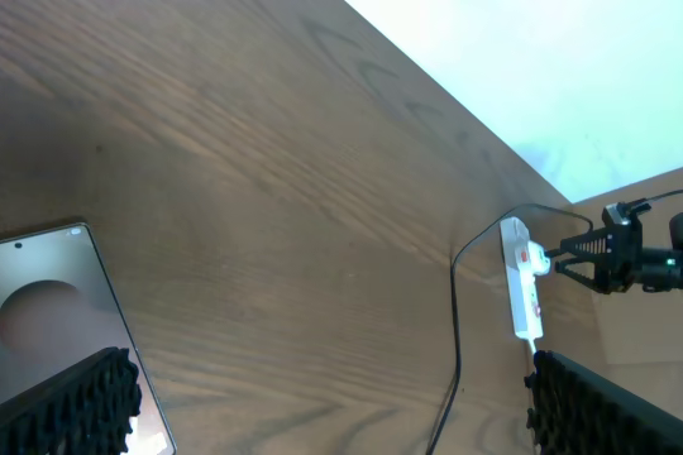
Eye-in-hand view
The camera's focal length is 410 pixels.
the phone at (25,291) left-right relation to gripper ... left
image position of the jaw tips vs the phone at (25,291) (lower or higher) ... lower
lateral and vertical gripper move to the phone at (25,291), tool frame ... left 18.4 centimetres and down 6.5 centimetres
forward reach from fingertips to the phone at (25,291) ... 12.5 centimetres
